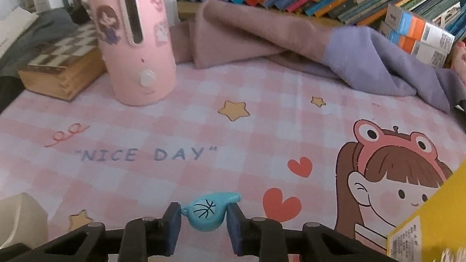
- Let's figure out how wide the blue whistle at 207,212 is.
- Roughly 2 cm.
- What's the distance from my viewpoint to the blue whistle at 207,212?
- Its depth is about 14 cm.
